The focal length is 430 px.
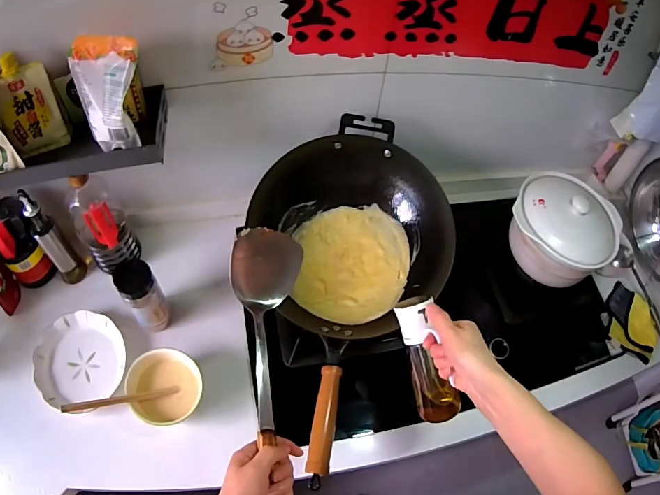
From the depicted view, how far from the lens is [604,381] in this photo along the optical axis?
0.766m

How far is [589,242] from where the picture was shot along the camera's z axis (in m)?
0.690

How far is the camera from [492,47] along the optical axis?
2.216 ft

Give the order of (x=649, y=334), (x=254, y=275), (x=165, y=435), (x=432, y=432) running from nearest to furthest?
(x=254, y=275) < (x=165, y=435) < (x=432, y=432) < (x=649, y=334)

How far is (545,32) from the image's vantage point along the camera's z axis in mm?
649

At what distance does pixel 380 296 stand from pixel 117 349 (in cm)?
48.0

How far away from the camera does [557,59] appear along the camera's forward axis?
0.712 metres

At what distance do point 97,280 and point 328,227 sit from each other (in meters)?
0.469

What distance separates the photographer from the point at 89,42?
1.492 ft

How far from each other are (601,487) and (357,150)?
0.612 metres

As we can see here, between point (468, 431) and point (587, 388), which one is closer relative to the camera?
point (468, 431)

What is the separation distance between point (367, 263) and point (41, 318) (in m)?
0.653

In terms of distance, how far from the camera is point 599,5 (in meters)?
0.605

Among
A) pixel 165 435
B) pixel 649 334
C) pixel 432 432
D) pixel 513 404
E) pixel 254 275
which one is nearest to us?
pixel 513 404

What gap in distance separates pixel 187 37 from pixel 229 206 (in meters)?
0.354

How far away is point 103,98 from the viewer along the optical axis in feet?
1.630

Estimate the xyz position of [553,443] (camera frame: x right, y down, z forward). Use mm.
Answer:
(227, 200, 363)

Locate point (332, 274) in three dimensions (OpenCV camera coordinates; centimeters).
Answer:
(0.4, 4.7, 75.8)

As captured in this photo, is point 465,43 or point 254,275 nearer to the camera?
point 254,275

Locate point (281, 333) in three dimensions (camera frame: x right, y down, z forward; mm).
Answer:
(-83, 150, 735)

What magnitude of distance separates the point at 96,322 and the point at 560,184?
91.1 centimetres

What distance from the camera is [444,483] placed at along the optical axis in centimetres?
130.8

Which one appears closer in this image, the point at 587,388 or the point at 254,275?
the point at 254,275
